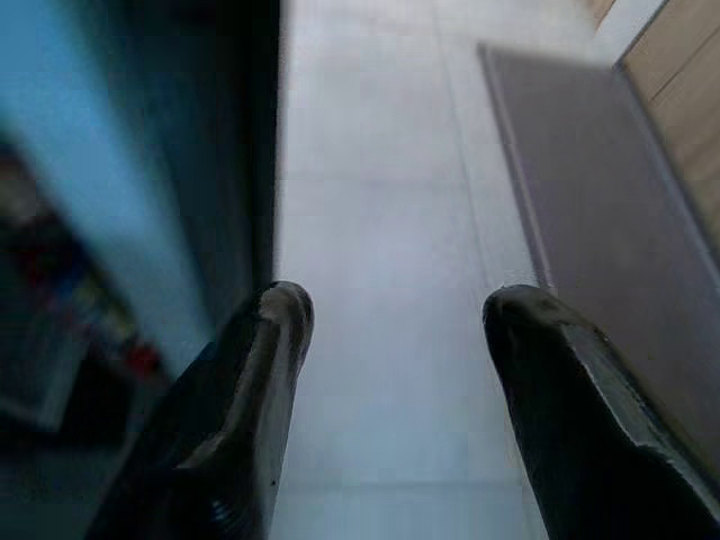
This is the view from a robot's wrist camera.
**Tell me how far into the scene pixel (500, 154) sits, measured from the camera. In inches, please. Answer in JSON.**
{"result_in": 42.0}

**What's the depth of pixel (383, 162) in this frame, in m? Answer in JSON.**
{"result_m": 1.004}

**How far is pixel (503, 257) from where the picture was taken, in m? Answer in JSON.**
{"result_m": 0.931}

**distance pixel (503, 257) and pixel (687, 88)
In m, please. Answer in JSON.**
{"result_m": 0.752}

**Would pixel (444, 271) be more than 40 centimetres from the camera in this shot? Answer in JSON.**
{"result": true}

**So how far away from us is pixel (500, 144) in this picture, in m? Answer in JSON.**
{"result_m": 1.084}

